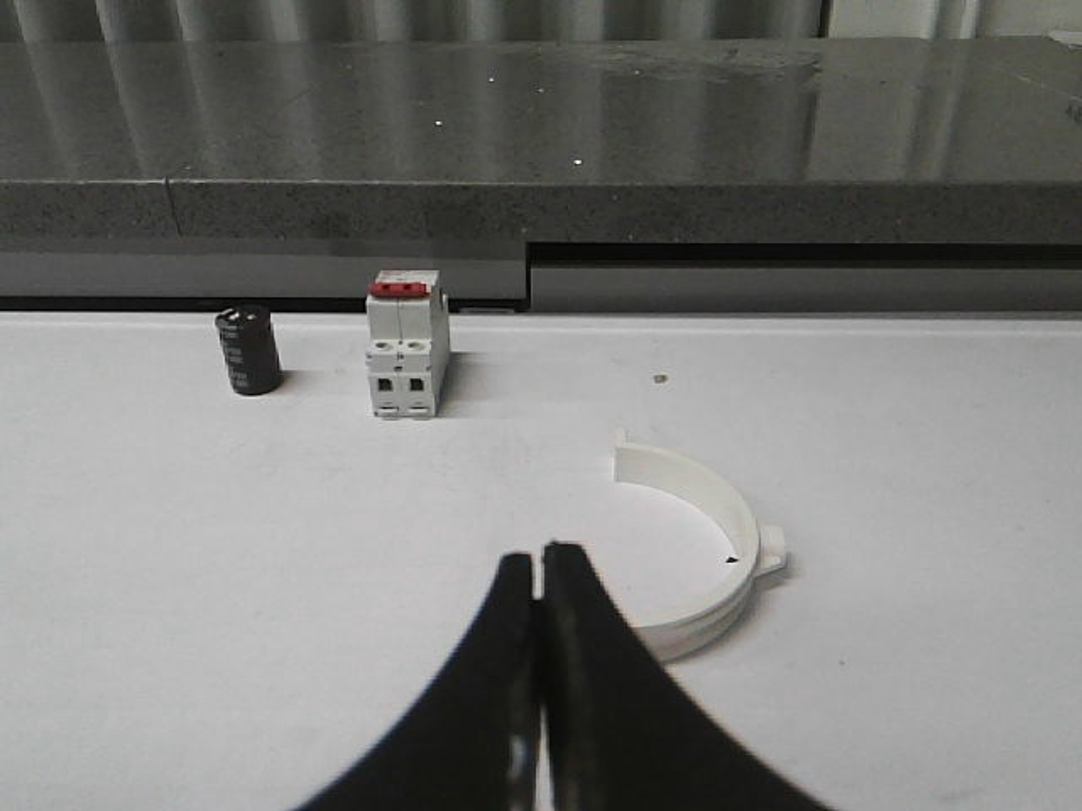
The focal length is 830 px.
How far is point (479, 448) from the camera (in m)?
0.446
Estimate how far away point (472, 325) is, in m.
0.573
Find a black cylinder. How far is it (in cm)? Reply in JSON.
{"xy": [247, 350], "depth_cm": 47.9}
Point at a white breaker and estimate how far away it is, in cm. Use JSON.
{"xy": [408, 343], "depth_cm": 45.7}
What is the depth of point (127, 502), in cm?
41.1
